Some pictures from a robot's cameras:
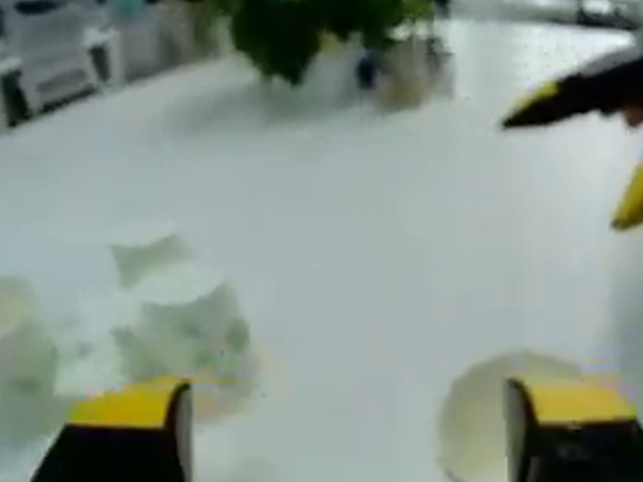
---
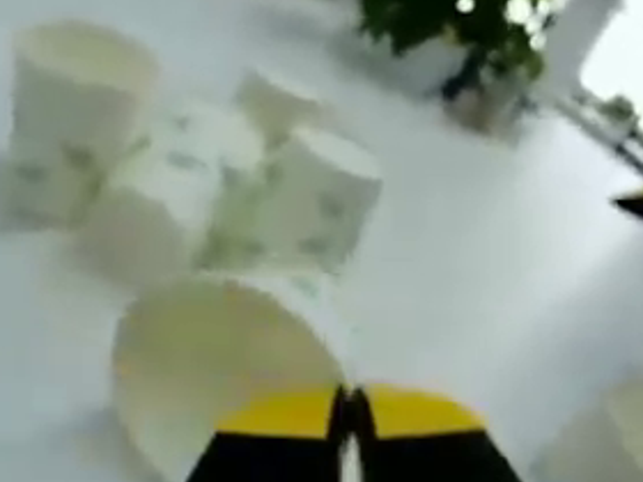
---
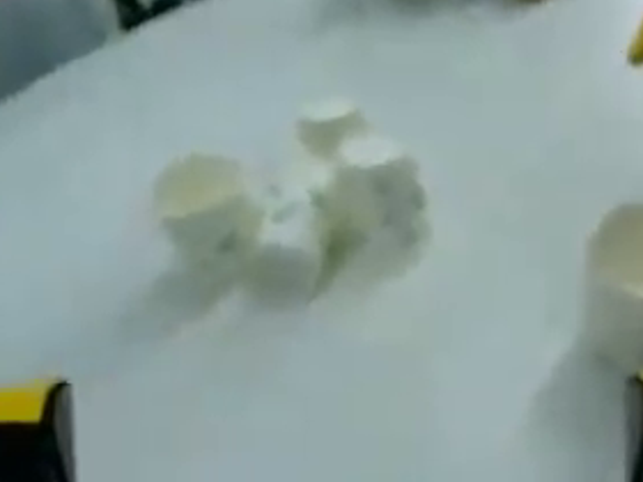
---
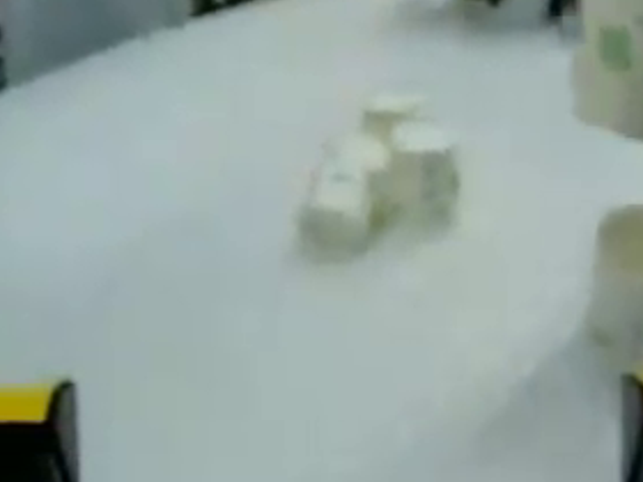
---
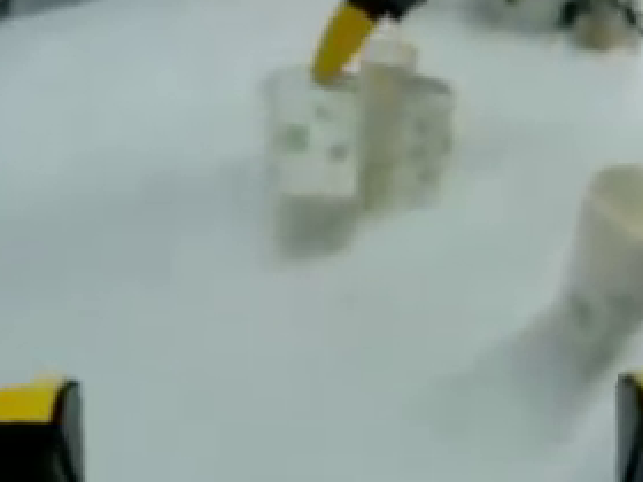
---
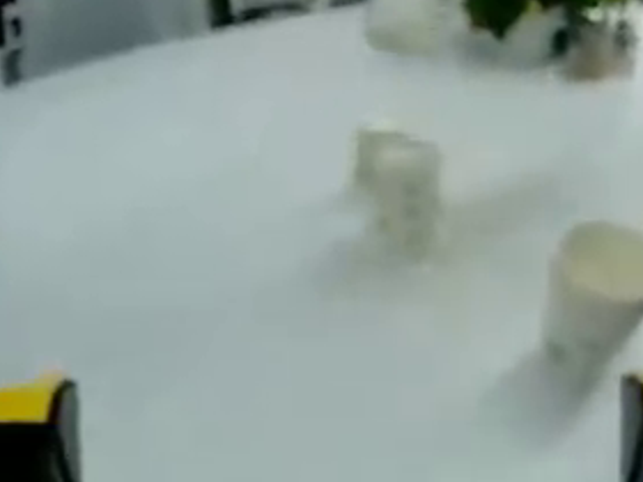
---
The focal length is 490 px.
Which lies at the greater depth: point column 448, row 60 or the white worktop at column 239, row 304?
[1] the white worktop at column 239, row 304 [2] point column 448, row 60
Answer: 2
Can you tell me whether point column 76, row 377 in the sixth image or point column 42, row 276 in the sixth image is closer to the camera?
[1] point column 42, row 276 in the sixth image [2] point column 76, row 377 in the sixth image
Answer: 2
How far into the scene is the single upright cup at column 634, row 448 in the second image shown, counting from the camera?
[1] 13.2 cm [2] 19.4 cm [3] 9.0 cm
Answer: 1
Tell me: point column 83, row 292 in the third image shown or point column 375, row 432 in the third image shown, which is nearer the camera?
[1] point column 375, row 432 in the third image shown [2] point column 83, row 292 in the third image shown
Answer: 1
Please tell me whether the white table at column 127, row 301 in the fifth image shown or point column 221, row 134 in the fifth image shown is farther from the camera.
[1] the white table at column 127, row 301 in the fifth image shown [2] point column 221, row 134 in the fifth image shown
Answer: 2
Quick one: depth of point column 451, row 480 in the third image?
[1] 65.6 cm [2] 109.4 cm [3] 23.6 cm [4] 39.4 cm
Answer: 3
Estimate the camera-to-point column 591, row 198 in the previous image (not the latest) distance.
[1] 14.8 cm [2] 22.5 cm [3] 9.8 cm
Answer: 2
